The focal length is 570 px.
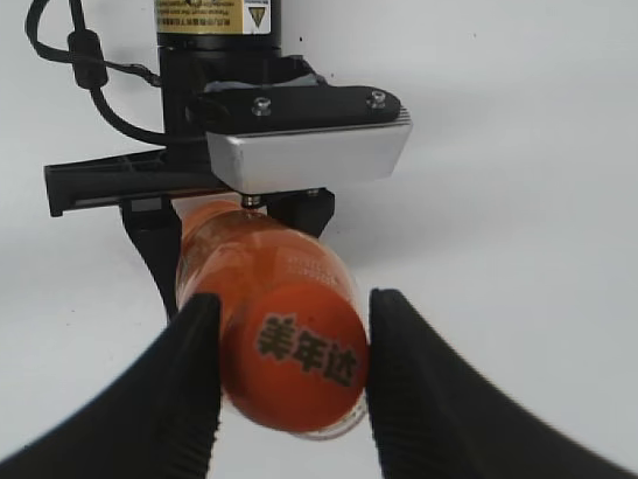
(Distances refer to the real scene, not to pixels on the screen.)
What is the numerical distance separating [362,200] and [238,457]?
18.0 centimetres

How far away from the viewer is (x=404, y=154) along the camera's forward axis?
14.75 inches

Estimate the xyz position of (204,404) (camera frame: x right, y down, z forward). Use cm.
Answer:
(-2.0, 2.9, 10.1)

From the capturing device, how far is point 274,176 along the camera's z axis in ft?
0.629

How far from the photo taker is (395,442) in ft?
0.327

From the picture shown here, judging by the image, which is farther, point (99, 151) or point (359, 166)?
point (99, 151)

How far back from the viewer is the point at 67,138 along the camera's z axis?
32.7cm

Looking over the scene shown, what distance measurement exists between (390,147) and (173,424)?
14.3cm

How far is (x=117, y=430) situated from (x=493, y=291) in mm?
355

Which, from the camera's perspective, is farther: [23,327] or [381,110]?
[23,327]

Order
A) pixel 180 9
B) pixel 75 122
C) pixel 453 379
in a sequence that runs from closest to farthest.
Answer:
pixel 453 379
pixel 180 9
pixel 75 122

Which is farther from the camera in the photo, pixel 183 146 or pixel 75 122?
pixel 75 122

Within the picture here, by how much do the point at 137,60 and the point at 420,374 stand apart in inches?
11.81

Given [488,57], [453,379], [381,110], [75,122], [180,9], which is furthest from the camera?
[488,57]

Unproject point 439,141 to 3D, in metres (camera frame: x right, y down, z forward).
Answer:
(0.079, -0.065, 0.379)

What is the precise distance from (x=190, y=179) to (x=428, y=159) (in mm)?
191

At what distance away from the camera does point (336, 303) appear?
11.3cm

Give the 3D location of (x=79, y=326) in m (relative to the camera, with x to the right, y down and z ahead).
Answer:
(-0.141, 0.051, 0.338)

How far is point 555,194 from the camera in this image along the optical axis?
0.401m

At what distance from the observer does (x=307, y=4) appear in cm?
35.3

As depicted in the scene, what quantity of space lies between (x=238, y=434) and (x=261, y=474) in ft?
0.102

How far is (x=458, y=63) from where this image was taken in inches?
14.89

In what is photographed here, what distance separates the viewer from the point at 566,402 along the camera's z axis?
414 mm
